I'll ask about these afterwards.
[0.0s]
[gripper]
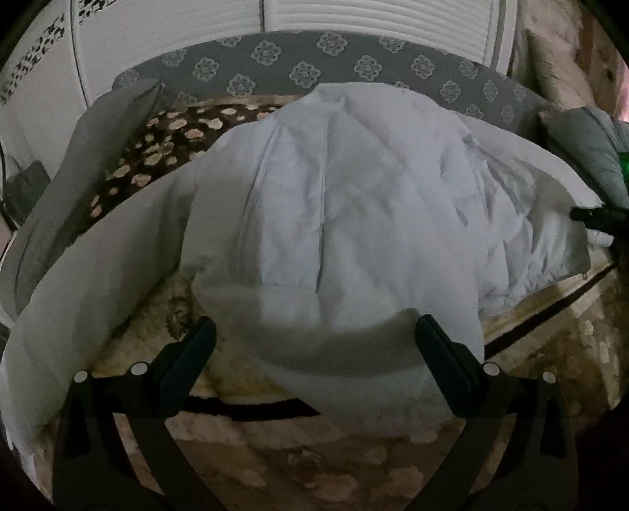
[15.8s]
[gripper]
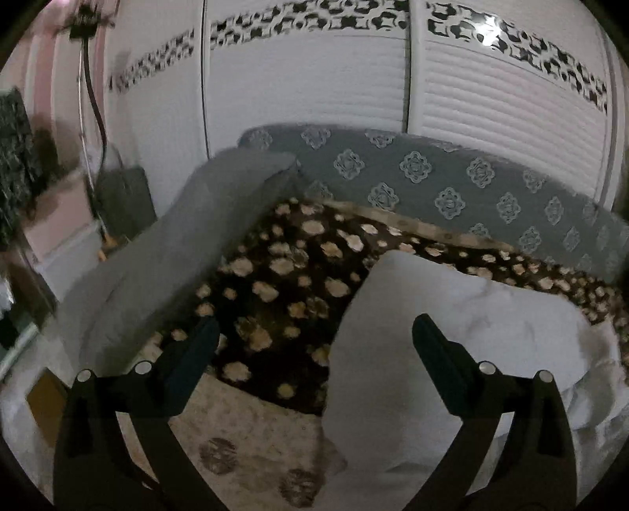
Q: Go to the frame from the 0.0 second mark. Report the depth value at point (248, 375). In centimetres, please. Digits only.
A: 19.3
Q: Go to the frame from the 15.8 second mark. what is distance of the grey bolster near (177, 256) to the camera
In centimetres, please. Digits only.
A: 41.3
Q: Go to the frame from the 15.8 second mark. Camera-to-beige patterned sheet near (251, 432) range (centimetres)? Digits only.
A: 23.7
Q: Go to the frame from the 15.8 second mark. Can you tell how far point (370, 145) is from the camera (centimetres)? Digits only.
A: 60.0
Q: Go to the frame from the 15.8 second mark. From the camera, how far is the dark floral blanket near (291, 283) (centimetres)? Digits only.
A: 44.3
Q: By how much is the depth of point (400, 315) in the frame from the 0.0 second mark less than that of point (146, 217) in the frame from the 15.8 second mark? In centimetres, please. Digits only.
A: 126.7
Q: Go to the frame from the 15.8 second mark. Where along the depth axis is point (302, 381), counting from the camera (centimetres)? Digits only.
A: 30.3
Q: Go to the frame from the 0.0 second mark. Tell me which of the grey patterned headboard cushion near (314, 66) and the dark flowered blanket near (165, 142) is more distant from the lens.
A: grey patterned headboard cushion
